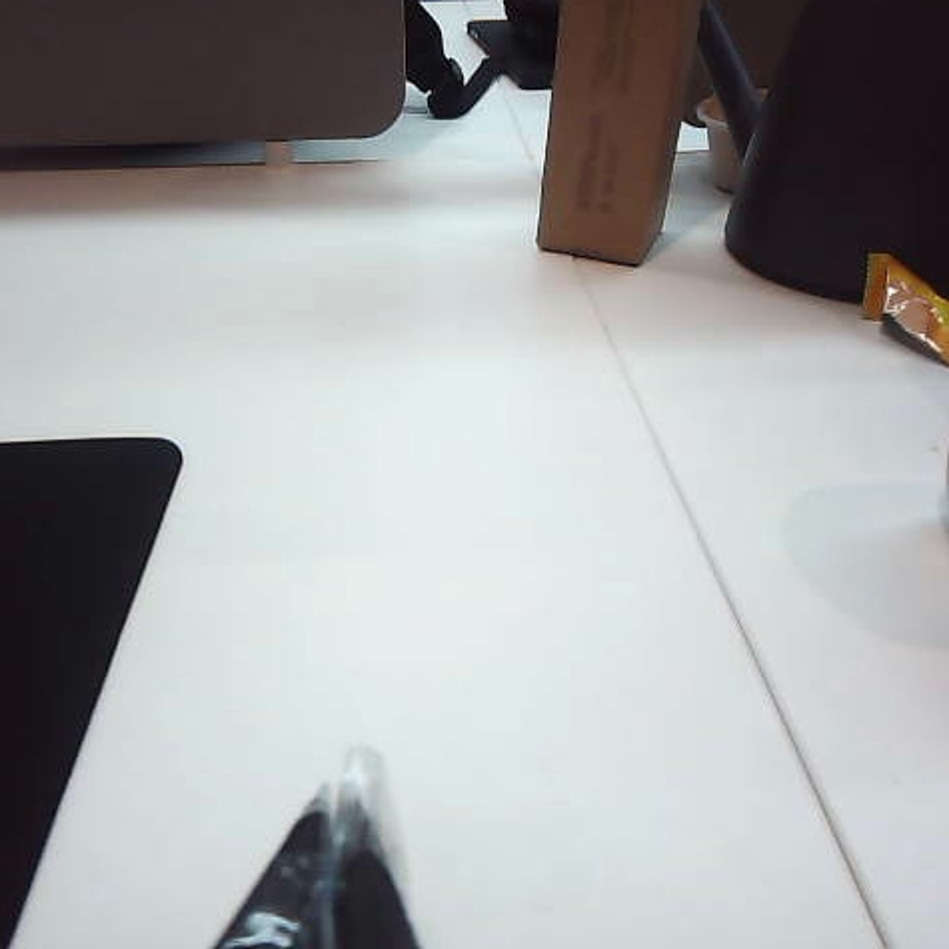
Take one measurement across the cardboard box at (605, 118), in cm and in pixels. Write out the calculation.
Real size ≈ 7.2 cm
Edge pixels: (551, 110), (678, 129)
Apparent size = √((678 − 551)² + (129 − 110)²) = 128 px
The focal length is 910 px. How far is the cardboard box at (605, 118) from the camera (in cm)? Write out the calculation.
Distance from the camera = focal length × real size / apparent size = 910 × 7.2 / 128 = 51.2 cm
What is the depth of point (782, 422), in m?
0.406
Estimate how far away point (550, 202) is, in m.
0.554
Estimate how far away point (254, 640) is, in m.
0.301
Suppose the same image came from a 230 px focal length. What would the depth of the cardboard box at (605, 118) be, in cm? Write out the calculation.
Distance from the camera = focal length × real size / apparent size = 230 × 7.2 / 128 = 12.9 cm
